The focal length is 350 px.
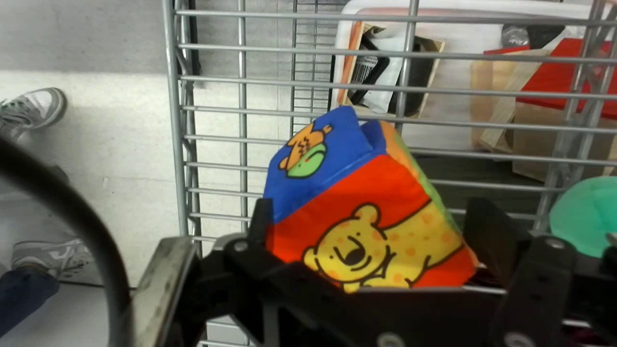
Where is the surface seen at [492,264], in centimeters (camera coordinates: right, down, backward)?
(7.1, 3.5, -13.8)

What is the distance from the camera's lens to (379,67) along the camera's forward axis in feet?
1.819

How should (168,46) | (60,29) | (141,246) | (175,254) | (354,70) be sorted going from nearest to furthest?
(175,254)
(168,46)
(354,70)
(60,29)
(141,246)

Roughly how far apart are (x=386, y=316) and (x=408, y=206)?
88mm

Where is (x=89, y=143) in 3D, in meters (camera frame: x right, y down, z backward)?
(-0.637, -0.090, -1.027)

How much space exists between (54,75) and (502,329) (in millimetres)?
1206

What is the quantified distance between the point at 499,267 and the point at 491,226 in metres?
0.016

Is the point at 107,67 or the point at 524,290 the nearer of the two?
the point at 524,290

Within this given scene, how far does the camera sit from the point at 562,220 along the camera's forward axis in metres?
0.211

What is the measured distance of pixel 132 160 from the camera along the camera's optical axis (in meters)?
1.026

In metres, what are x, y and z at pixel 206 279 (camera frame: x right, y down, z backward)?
(-0.032, 0.033, -0.110)

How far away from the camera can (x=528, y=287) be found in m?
0.087

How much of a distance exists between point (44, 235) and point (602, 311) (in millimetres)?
1402

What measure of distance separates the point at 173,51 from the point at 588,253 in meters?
0.268

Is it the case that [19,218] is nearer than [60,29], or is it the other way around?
[60,29]

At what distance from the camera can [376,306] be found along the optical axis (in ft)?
0.262

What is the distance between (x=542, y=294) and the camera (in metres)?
0.085

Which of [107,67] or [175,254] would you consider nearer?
[175,254]

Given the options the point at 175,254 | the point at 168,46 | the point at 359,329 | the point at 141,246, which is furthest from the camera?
the point at 141,246

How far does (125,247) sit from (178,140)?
1055mm

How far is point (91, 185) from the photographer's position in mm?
1070

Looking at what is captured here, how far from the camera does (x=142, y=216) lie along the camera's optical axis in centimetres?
108.5

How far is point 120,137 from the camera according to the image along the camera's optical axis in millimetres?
1007
